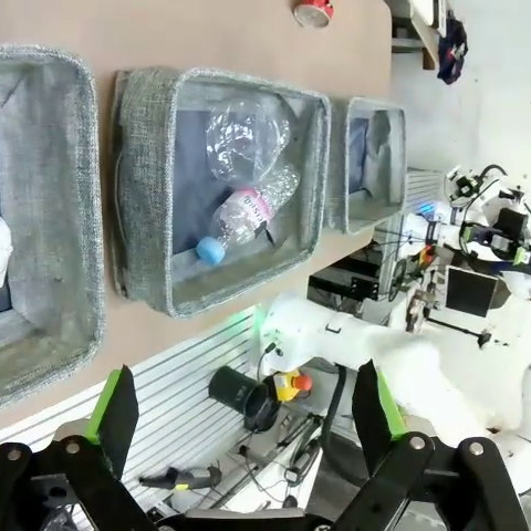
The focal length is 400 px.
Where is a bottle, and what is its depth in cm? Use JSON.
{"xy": [245, 215], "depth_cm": 44.9}
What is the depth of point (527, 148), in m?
2.42
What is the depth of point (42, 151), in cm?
27.4
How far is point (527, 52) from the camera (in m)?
2.15
